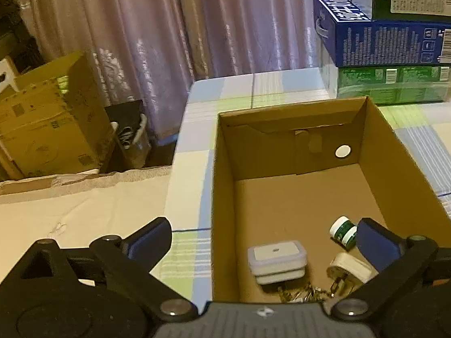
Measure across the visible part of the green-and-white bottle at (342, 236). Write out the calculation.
Real size ≈ 3.4 cm
Endpoints: (337, 244), (353, 222)
Size in pixels = √((353 − 337)² + (244 − 222)²) = 27 px
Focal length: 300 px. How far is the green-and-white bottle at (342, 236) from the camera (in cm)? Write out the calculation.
Depth = focal length × real size / size in pixels = 300 × 3.4 / 27 = 37.8 cm
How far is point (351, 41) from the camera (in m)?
0.508
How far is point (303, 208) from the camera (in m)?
0.424
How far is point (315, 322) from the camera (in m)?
0.055
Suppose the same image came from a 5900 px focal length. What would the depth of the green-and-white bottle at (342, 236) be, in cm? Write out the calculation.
Depth = focal length × real size / size in pixels = 5900 × 3.4 / 27 = 743.0 cm
